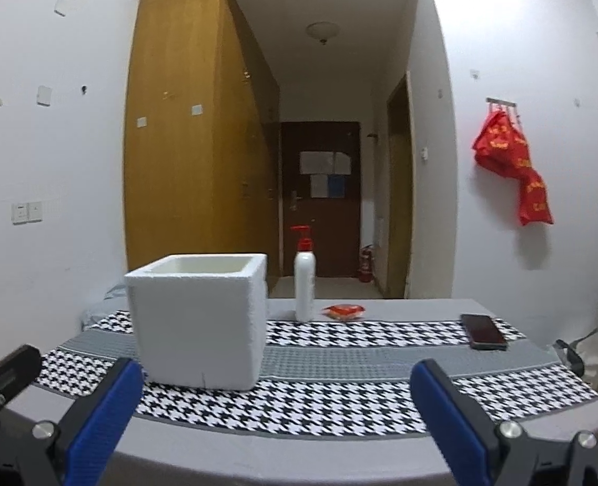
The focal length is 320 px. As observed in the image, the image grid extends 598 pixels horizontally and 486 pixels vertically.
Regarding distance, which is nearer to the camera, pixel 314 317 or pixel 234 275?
pixel 234 275

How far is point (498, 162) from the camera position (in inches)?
53.13

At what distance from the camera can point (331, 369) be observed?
46.2 cm

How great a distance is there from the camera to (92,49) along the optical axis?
1.238 m

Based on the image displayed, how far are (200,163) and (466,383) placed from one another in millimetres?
1614

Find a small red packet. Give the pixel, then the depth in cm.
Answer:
(345,311), 66.7 cm

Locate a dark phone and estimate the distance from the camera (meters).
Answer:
(483, 331), 0.552 meters

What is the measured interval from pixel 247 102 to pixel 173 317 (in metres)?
2.329

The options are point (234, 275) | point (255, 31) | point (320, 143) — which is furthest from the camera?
point (320, 143)

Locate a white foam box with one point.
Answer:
(199, 320)

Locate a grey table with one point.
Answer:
(328, 468)

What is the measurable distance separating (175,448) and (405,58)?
273.2 cm

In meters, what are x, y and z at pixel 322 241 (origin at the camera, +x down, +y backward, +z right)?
(-0.025, -4.212, 0.302)

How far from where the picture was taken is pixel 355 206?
4126 millimetres

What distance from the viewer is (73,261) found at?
1.278 m

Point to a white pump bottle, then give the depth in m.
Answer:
[305, 285], 0.652 m

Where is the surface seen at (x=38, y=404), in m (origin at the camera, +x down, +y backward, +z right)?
(0.215, -0.289, -0.353)

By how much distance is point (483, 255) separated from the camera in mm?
1489

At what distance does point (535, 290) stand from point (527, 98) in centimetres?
109.6

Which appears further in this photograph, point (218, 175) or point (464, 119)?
point (218, 175)

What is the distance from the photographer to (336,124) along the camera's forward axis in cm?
401.8

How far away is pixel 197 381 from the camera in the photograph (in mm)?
392
